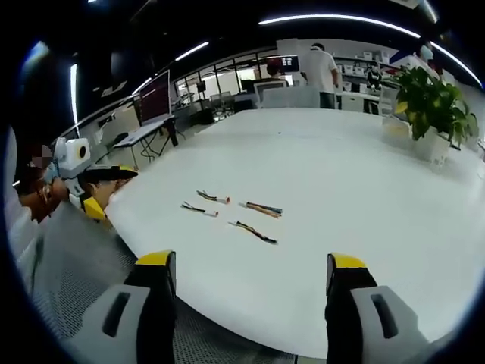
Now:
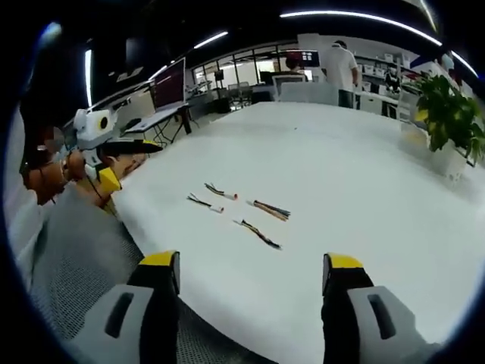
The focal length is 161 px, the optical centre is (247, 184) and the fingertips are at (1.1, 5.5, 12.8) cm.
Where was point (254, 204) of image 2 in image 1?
[247, 205]
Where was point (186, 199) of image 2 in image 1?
[180, 207]
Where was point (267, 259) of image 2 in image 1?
[264, 256]
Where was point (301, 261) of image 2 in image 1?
[299, 254]
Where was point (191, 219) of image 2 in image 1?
[186, 225]
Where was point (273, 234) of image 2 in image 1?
[269, 232]
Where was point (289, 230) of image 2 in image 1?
[284, 226]
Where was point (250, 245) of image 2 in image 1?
[246, 244]
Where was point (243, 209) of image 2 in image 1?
[237, 211]
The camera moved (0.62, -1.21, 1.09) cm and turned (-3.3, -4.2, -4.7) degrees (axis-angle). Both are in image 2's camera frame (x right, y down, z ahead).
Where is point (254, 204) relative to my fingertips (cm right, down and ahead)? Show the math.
Match in image 1: (247, 205)
Lens distortion: small
Corrected for the turn = (247, 205) rotated by (3.3, 4.2, 4.7) degrees = (257, 196)
Shift in y = 196 − 204 = -8 px, too small to triangulate
Depth by eye ≈ 28.5 cm
Right of the camera = (x − centre x) × depth / focal length = (254 − 247) × 28.5 / 161 = 1.2 cm
Down from the camera = (y − centre y) × depth / focal length = (204 − 184) × 28.5 / 161 = 3.5 cm
From the fingertips = (right, down, depth) − fingertips = (1.2, 3.5, 28.5) − (1.1, 5.5, 12.8) = (0.1, -2.0, 15.7) cm
Would closing now pinch that exact spot? no
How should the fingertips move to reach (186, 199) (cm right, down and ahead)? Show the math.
Match in image 1: (180, 207)
Lens distortion: small
Corrected for the turn = (180, 207) rotated by (3.3, 4.2, 4.7) degrees = (193, 192)
Shift in x = 193 − 186 = 7 px, too small to triangulate
Depth by eye ≈ 32.6 cm
Right of the camera ≈ -13.1 cm
Down from the camera ≈ 3.2 cm
From the fingertips = (right, down, depth) − fingertips = (-13.1, 3.2, 32.6) − (1.1, 5.5, 12.8) = (-14.2, -2.3, 19.8) cm
Would closing now pinch that exact spot? no
